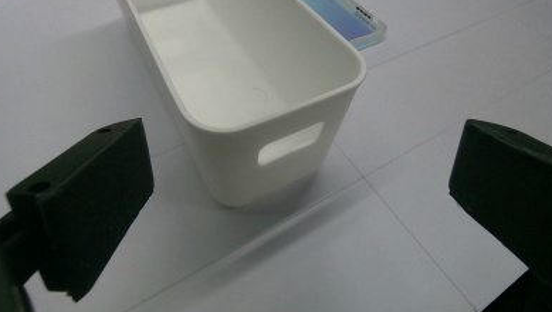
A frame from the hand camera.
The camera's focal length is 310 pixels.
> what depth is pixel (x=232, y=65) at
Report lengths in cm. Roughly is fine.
29
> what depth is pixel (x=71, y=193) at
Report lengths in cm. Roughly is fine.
6
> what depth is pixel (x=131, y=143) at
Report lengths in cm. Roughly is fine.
8
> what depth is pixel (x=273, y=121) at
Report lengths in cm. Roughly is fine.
14
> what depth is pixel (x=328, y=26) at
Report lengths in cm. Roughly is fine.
18
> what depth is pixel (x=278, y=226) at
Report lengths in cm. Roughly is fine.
21
